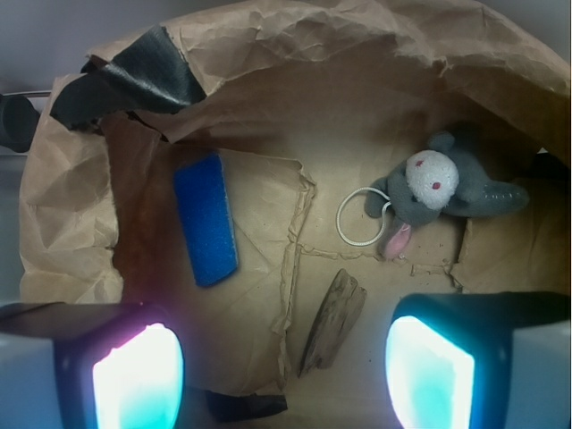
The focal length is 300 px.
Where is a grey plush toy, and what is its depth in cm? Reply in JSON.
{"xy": [441, 179], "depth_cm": 14.2}
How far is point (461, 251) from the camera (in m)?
0.171
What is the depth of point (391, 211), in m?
0.184
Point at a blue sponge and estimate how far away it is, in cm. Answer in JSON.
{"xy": [206, 216], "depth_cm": 17.2}
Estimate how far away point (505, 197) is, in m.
0.139
